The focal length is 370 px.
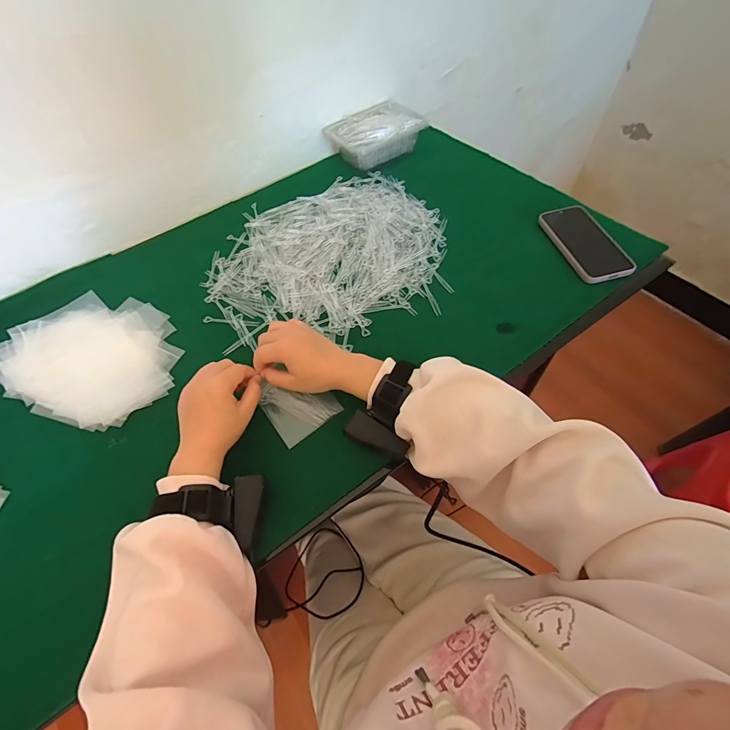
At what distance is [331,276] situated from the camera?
1.881 feet

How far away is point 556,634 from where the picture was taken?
25.5 cm

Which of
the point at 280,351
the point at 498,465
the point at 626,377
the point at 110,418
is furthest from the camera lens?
the point at 626,377

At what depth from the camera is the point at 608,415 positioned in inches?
46.51

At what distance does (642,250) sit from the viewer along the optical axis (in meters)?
0.55

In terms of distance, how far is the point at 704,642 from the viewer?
0.641 feet

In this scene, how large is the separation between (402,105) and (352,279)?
1.529 feet

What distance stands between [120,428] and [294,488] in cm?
24.4

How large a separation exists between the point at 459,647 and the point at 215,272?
0.59 meters

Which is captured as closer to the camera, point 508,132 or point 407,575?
point 407,575

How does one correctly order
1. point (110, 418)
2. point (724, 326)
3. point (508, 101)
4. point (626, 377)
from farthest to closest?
point (626, 377) → point (724, 326) → point (508, 101) → point (110, 418)

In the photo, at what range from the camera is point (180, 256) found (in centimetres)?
64.0

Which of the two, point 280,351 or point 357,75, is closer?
point 280,351

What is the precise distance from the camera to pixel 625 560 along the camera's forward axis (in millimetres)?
265

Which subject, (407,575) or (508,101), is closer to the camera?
(407,575)

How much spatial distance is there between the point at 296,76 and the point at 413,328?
0.54 meters

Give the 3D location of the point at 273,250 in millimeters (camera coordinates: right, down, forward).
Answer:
(-152, -191, 610)

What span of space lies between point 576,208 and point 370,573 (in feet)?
2.24

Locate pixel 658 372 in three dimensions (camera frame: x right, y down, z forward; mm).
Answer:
(1067, 29, 1335)

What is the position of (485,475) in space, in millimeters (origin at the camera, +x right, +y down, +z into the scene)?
(118, 108, 359)

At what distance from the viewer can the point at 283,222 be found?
65.1 centimetres

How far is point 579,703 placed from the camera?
19.9 cm

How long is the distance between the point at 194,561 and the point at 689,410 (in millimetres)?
1622
